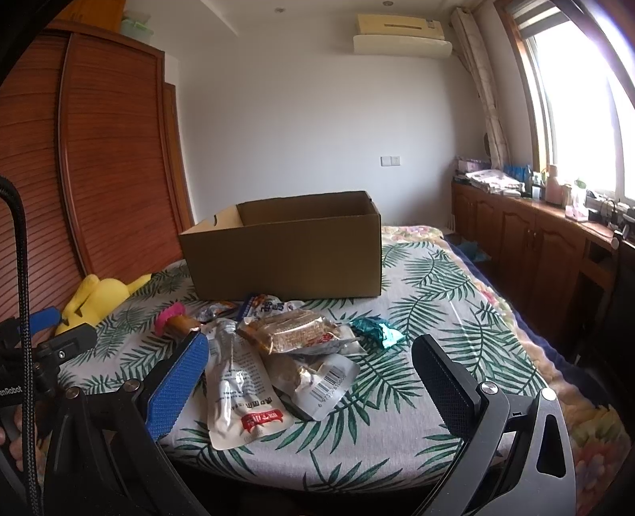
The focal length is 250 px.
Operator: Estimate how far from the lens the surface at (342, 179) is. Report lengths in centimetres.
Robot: About 210.8 cm.
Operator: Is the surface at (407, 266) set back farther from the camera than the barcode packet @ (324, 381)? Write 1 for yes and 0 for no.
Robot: 1
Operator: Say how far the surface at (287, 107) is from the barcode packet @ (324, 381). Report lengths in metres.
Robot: About 2.229 m.
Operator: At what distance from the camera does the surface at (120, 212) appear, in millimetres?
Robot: About 832 mm.
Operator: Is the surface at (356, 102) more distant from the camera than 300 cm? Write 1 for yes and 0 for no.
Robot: 0
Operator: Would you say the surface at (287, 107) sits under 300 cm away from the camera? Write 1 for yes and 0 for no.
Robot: 1
